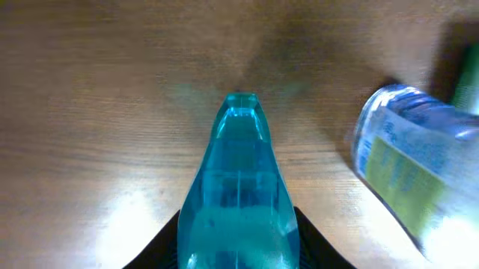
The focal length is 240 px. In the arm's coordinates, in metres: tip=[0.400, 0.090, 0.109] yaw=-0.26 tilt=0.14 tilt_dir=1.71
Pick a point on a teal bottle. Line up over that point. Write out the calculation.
Teal bottle: at (238, 234)
Where the gripper would land: (247, 130)
Gap right in the image ≈ 0.002 m
Gap up in the image ≈ 0.017 m (as if seen from straight overhead; perspective puts the point's pixel below the landing spot)
Image right, in the arm's axes = (cos(yaw), sin(yaw)) = (cos(-0.26), sin(-0.26)) = (0.966, -0.257)
Image up, in the arm's axes = (-sin(yaw), cos(yaw)) = (0.257, 0.966)
Move = gap right · image right + gap up · image up = 0.002 · (0.966, -0.257) + 0.017 · (0.257, 0.966) = (0.006, 0.016) m
Goal = tip + move = (0.400, 0.090) + (0.006, 0.016) = (0.406, 0.106) m
Length of the move = √(0.006² + 0.016²) = 0.017 m
Lined up to begin with (within 0.02 m)? 0.017 < 0.02, so yes
